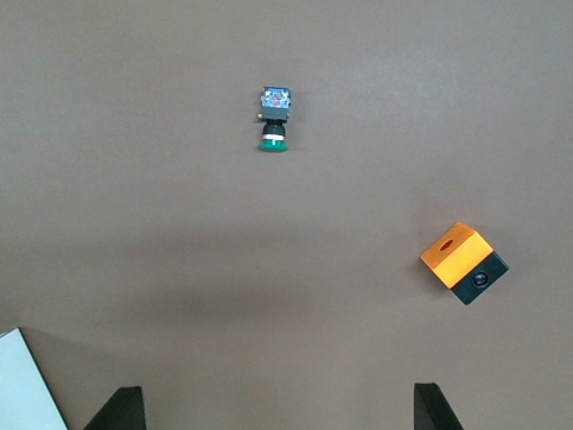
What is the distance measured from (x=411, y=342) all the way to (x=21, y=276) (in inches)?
22.44

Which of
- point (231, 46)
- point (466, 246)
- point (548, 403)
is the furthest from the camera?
point (548, 403)

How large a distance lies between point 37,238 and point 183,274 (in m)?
0.214

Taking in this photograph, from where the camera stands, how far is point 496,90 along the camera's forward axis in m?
0.589

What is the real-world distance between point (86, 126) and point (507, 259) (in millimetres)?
607

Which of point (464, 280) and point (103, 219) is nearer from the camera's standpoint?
point (464, 280)

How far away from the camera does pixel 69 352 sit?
688mm

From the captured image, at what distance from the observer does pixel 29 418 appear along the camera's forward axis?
0.635m

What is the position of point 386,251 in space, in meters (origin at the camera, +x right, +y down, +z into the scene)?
(0.139, 0.050, 0.632)

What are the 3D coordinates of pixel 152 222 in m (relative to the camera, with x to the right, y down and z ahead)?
(-0.186, 0.011, 0.651)

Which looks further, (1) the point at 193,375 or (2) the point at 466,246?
(1) the point at 193,375

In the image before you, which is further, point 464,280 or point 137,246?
point 137,246

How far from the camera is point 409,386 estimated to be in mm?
660

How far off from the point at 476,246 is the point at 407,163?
0.470ft

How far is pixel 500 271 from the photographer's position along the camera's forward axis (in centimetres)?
55.1

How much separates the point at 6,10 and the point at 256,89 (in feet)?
1.126

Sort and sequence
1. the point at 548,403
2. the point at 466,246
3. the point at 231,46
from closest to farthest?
the point at 466,246
the point at 231,46
the point at 548,403

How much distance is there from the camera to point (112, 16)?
613 mm

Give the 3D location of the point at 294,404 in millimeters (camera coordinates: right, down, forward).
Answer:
(13, 283, 678)

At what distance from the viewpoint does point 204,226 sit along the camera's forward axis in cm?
64.6

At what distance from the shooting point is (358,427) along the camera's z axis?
67.6cm

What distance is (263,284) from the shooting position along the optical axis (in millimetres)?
653

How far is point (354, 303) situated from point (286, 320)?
10.0 centimetres
